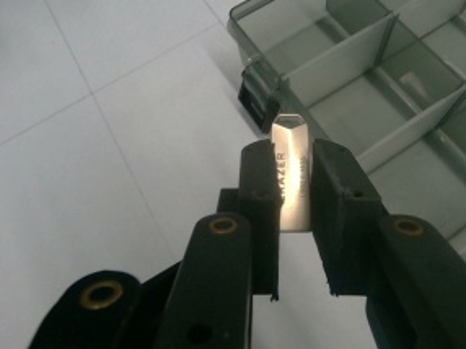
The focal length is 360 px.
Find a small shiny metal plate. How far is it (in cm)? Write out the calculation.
Position in the image: (290, 129)
Endpoints: (289, 114), (291, 230)
Apparent size = sqrt((291 - 289)^2 + (230 - 114)^2) = 116 px
True size: about 3.1 cm
Distance = focal length * true size / apparent size = 360 * 3.1 / 116 = 9.6 cm
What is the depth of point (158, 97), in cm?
21.0
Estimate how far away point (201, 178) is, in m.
0.19
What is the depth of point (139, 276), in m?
0.17
